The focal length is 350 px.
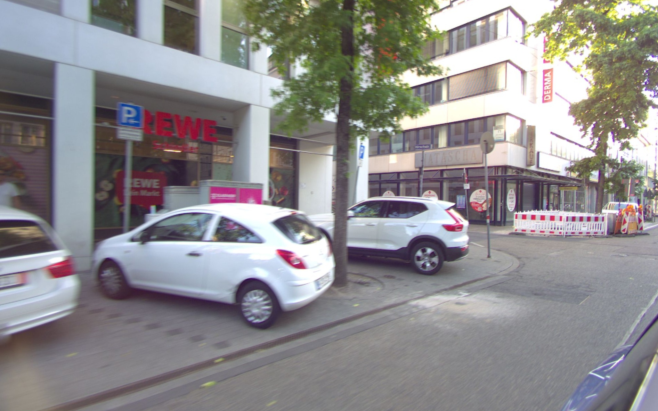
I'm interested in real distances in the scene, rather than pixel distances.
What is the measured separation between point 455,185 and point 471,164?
25.5ft

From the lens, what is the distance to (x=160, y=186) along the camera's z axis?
1092cm

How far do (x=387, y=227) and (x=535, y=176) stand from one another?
656 inches

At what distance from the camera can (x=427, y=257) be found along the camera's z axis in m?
7.63

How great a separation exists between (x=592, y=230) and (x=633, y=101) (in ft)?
20.7

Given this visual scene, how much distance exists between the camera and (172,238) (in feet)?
16.2

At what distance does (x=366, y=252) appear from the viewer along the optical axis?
8.19m

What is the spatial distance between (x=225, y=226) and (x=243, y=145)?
4758 mm

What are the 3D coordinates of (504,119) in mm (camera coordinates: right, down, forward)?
(10811, -5117, 21409)

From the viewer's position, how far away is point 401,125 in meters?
6.96

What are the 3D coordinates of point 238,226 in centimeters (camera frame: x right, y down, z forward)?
(-124, 27, 470)

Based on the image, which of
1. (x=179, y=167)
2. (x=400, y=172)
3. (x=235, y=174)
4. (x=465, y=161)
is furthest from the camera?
(x=400, y=172)

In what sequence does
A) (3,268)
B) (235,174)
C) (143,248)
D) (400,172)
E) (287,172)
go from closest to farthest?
(3,268) → (143,248) → (235,174) → (287,172) → (400,172)

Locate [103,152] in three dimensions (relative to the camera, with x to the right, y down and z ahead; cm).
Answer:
(-651, -148, 983)

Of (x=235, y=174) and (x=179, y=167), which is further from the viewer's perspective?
(x=179, y=167)

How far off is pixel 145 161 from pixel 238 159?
342 cm

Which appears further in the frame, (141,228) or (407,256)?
(407,256)

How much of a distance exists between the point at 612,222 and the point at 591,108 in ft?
19.5

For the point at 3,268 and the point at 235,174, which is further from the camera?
the point at 235,174

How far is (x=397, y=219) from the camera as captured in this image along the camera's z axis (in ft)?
26.0

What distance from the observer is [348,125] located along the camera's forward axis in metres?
6.43

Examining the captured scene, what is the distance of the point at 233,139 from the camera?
966 cm

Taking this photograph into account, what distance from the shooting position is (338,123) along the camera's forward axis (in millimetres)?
6455
